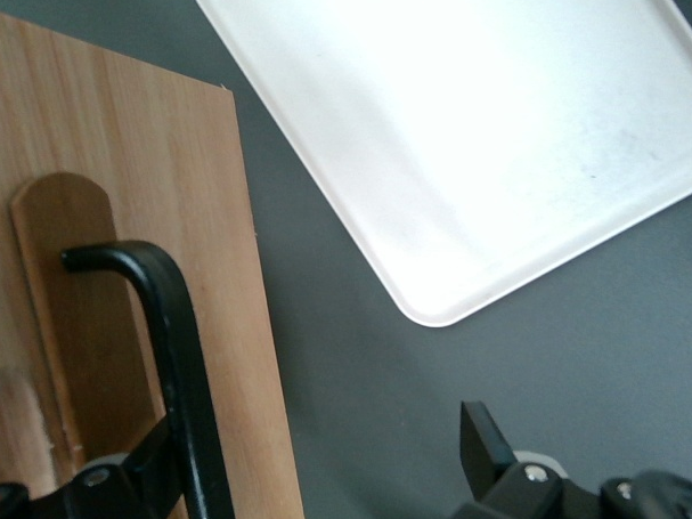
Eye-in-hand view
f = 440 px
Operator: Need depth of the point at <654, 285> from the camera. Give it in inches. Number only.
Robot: 12.5
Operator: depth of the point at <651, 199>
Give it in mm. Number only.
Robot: 306
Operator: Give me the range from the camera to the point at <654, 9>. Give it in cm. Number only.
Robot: 28.4
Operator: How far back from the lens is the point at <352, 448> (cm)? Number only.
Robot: 43.5
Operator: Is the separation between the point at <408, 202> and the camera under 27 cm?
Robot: no
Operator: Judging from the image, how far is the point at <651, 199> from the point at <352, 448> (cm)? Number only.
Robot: 33.9
